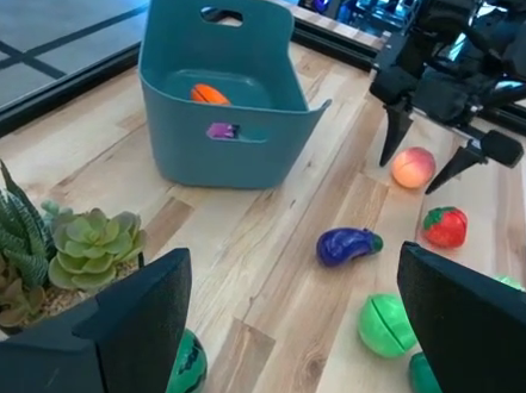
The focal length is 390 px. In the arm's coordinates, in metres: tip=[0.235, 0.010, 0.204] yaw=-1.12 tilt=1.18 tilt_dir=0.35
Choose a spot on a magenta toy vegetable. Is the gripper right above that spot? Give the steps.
Magenta toy vegetable: pixel (346, 243)
Spot straight below the gripper: below the picture
Error right in the picture ≈ 0.122 m
Error up in the picture ≈ 0.174 m
Picture right, in the arm's axes = (cos(yaw), sin(yaw)) = (cos(-1.12), sin(-1.12)) = (0.436, -0.900)
Picture up, in the arm's axes = (-sin(yaw), cos(yaw)) = (0.900, 0.436)
Move = error right × picture right + error up × picture up = 0.122 × (0.436, -0.900) + 0.174 × (0.900, 0.436) = (0.210, -0.034) m
New position = tip + move = (0.235, 0.010) + (0.210, -0.034) = (0.445, -0.024) m
Length of the move = √(0.210² + (-0.034)²) = 0.213 m
Lined up (within 0.02 m)? 0.213 ≥ 0.02, so no
